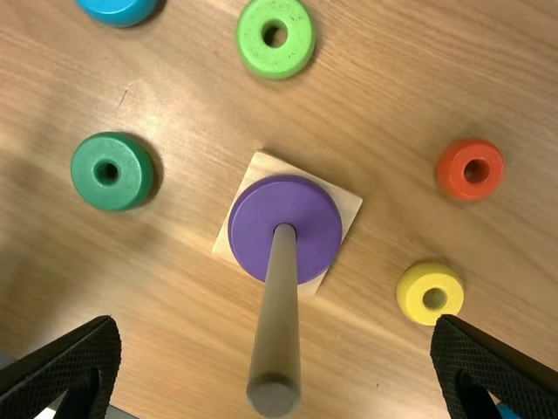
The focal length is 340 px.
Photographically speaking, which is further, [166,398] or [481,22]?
[166,398]

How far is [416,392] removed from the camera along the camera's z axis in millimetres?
292

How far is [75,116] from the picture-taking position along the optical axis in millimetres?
253

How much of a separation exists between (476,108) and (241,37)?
17.3cm

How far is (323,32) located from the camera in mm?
234

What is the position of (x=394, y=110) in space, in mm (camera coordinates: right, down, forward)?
(87, -73, 243)

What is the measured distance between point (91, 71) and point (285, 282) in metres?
0.22

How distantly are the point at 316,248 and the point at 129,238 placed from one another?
0.499ft

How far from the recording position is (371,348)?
285 millimetres

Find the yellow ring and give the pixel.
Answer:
(408, 294)

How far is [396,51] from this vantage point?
0.769 feet

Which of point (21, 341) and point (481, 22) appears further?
point (21, 341)

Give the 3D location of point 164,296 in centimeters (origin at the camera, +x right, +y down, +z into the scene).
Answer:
(-9.1, 7.1, 28.1)

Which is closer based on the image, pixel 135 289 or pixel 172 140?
pixel 172 140

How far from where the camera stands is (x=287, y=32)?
22.1 centimetres

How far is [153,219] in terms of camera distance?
268mm

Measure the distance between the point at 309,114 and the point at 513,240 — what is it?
186mm

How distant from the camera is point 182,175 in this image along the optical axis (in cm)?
25.9
